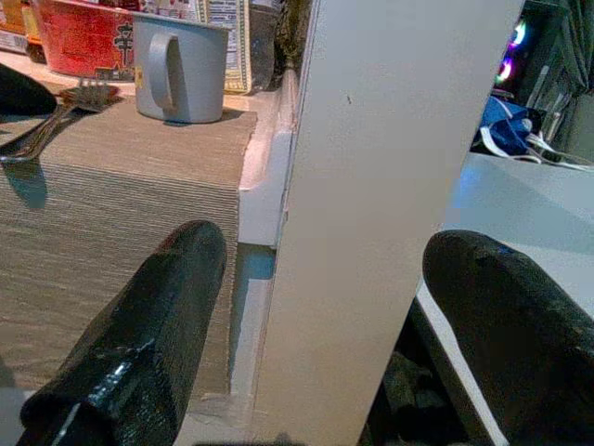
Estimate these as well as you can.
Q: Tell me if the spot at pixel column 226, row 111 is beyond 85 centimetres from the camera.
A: no
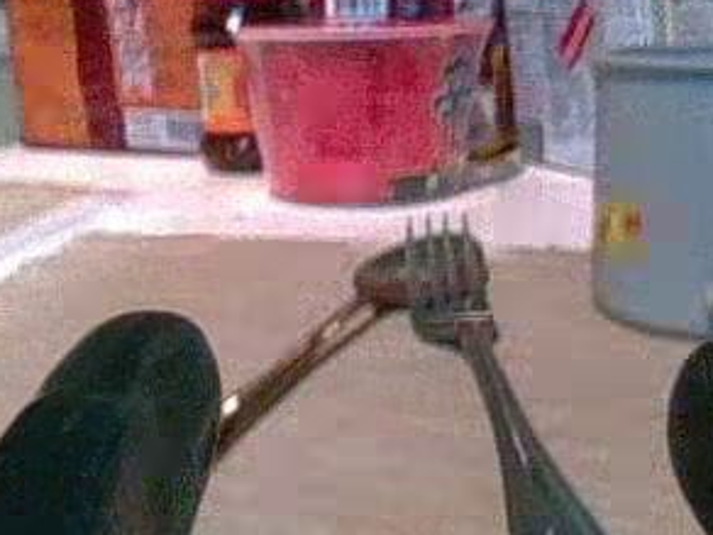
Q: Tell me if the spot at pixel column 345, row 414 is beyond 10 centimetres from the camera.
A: yes
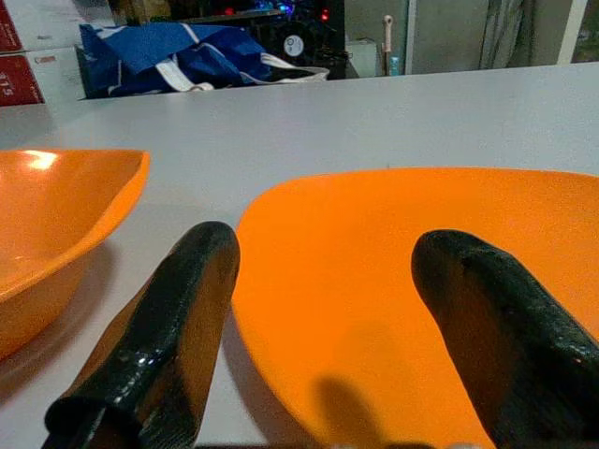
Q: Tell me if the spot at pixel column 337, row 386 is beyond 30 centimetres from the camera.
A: no
